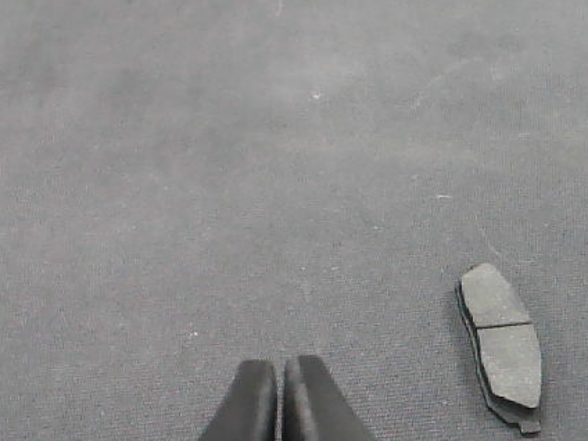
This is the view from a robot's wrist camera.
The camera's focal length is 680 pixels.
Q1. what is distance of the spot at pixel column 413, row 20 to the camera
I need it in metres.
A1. 0.678

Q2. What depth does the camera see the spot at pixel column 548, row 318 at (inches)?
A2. 16.4

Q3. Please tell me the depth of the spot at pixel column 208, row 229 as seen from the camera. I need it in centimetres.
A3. 48.9

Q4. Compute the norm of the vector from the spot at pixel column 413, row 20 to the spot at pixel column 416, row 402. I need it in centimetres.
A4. 42.3

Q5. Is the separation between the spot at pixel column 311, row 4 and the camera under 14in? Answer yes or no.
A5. no

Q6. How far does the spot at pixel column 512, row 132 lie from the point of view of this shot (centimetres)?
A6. 54.1

